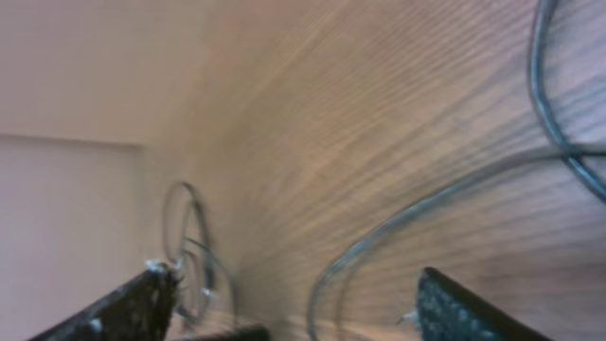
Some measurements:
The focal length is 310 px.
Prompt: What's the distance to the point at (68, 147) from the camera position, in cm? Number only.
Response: 71.0

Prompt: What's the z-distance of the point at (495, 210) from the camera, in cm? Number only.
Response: 13.8

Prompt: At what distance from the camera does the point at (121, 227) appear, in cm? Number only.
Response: 72.9

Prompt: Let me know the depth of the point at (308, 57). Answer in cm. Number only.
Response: 25.0

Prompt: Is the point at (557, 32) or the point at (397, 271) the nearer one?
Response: point at (557, 32)

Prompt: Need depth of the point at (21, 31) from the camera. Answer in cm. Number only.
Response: 39.6

